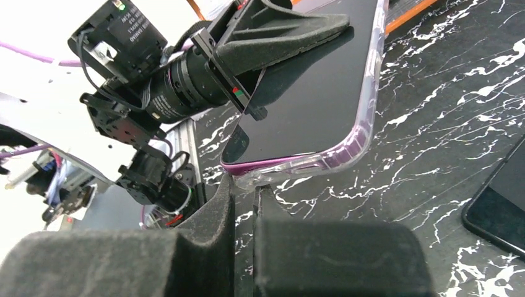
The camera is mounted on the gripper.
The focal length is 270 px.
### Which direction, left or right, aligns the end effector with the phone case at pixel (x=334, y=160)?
right

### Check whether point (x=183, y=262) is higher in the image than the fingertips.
no

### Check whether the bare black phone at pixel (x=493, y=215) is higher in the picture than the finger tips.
no

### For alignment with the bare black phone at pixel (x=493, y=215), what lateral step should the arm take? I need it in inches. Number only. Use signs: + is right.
+9

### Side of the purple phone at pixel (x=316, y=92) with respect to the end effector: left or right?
right

